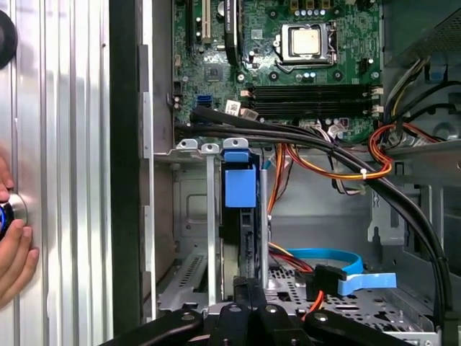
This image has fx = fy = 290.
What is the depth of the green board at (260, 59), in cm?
34.1
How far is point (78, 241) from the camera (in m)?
0.366
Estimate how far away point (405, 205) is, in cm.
23.4
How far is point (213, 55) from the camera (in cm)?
33.7
